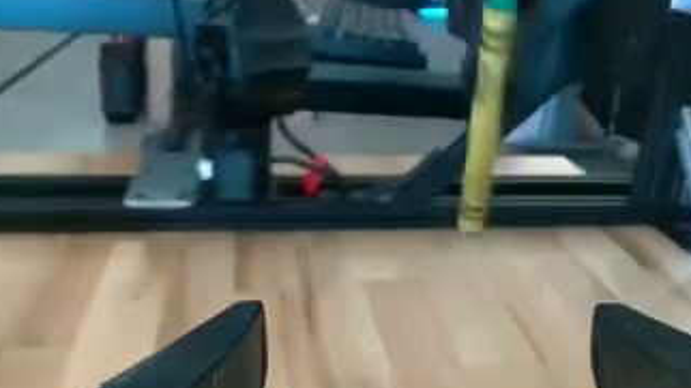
In the eye-in-hand camera, the up/down gap between the gripper's aim and the yellow-green crayon at column 498, row 1 is 4.4 centimetres up.
The remaining forward travel before the fingers are even with the yellow-green crayon at column 498, row 1 is 11.2 centimetres.
In this image, the yellow-green crayon at column 498, row 1 sits on the gripper's right.
